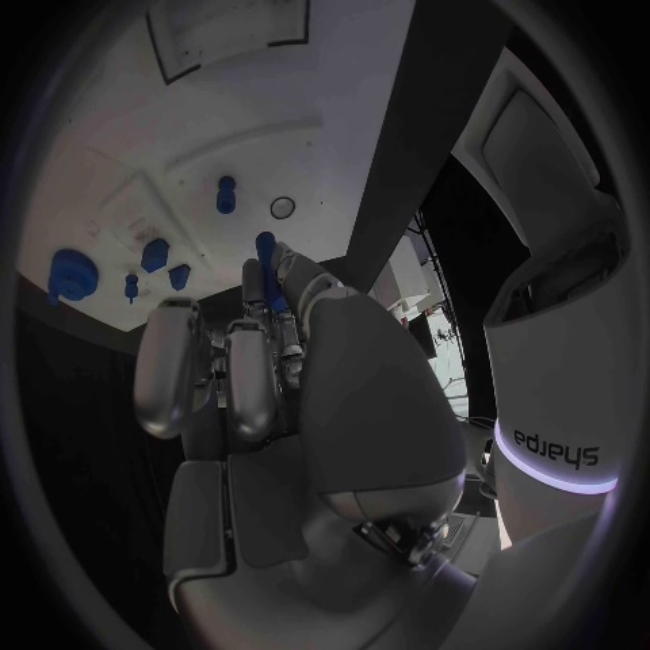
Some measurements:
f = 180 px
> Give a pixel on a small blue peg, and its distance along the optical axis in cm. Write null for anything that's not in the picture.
(226, 194), 9.9 cm
